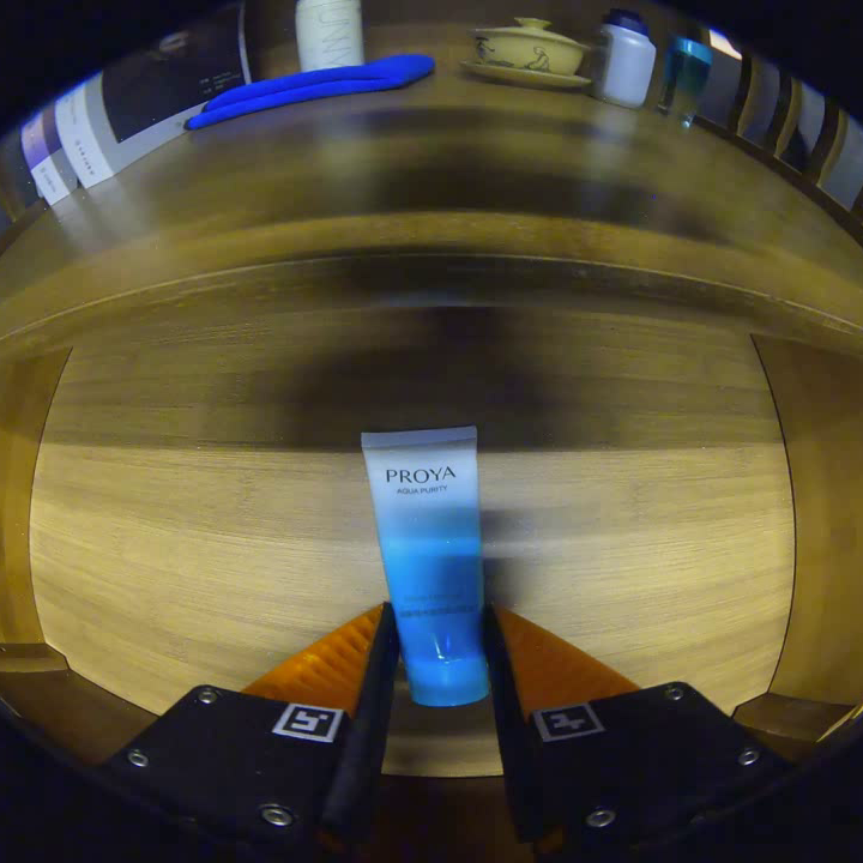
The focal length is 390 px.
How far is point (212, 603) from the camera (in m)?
0.14
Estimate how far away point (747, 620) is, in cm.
13.5
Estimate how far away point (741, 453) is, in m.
0.16
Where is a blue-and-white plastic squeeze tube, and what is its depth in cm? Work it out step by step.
Pixel: (428, 551)
Edge pixels: (385, 572), (482, 565)
Apparent span = √((482 − 385)² + (572 − 565)²) = 97 px
Physical span ≈ 3.0 cm
Distance = focal length × physical span ÷ apparent span = 390 × 3.0 ÷ 97 = 12.1 cm
